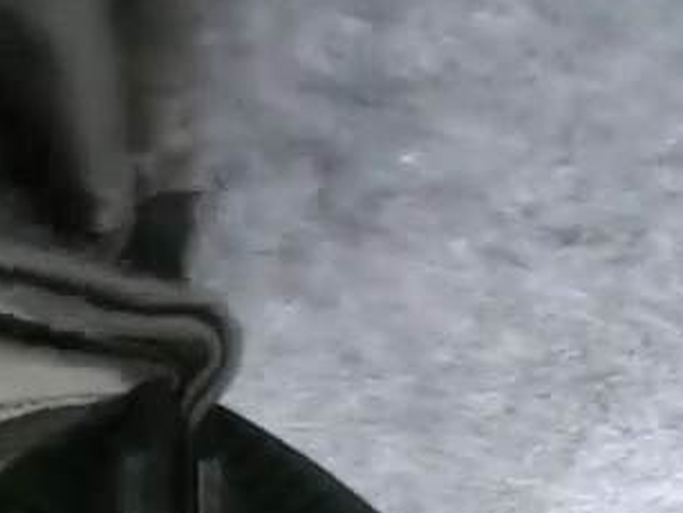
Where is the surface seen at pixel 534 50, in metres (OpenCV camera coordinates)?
(0.022, -0.024, 0.120)

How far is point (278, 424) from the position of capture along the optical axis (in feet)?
0.565

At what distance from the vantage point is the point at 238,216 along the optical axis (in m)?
0.140

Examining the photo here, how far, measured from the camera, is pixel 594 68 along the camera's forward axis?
122 mm

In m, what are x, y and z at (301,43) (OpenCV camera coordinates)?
(-0.005, -0.025, 0.121)

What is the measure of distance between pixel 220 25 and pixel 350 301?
49 mm

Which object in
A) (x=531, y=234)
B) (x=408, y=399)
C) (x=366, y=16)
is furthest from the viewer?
(x=408, y=399)

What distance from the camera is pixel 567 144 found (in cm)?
12.9

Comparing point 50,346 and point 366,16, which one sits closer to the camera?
point 366,16

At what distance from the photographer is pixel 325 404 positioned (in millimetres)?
168

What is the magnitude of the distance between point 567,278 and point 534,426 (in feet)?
0.111

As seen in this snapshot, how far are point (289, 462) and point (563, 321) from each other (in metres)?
0.053

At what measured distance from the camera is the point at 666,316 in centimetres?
14.9

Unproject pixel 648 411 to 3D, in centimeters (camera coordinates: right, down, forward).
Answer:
(4.8, 2.4, 16.4)

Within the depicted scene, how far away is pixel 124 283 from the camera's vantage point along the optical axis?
13.9cm

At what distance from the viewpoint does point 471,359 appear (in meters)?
0.158

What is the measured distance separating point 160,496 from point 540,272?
0.200ft

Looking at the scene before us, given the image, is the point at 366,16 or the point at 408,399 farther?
the point at 408,399

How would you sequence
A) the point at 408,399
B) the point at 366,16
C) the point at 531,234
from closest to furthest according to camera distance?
the point at 366,16, the point at 531,234, the point at 408,399

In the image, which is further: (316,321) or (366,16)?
(316,321)

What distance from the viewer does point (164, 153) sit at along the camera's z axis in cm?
12.8

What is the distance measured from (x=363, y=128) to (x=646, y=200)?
0.124 ft
